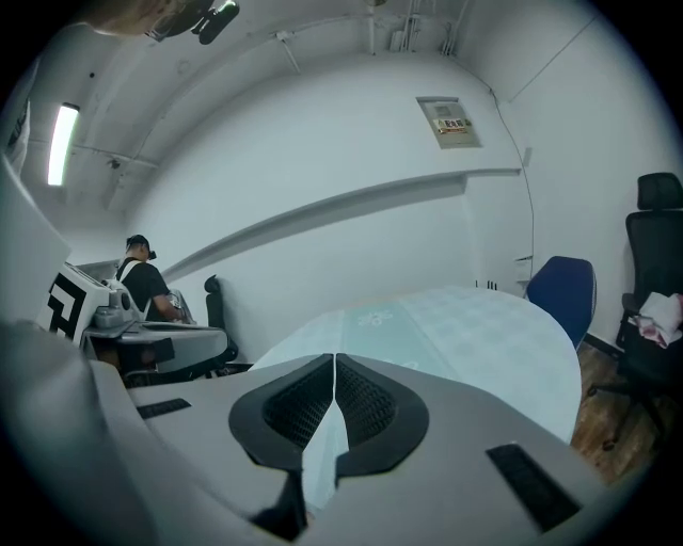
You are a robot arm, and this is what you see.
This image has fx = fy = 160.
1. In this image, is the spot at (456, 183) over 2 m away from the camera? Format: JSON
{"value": false}
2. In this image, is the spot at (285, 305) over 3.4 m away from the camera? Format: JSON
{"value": false}
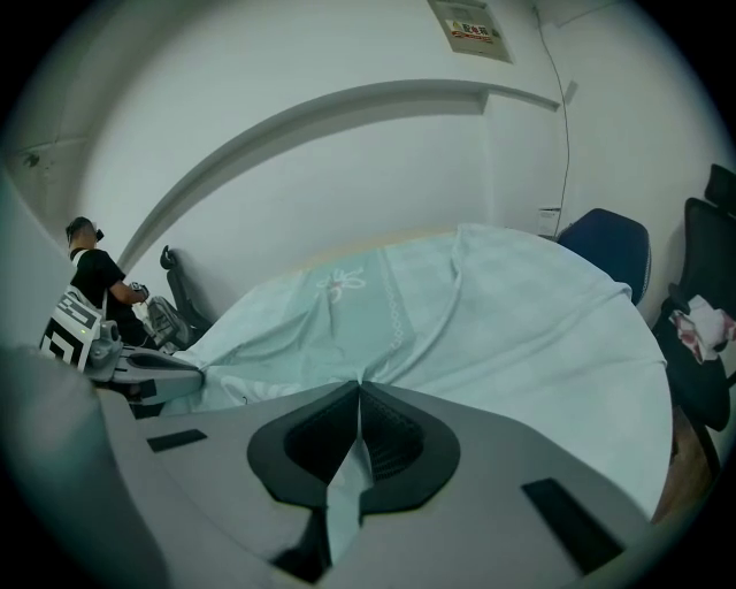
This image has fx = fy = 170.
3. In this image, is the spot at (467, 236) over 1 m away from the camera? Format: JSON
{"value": false}
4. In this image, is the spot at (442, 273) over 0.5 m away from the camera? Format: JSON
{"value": false}
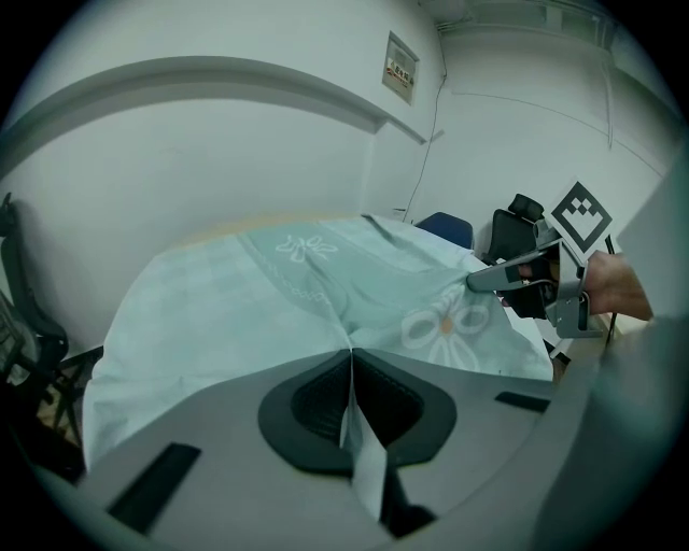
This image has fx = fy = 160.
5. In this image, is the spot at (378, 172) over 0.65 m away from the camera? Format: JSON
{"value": true}
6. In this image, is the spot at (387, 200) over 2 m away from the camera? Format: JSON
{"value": false}
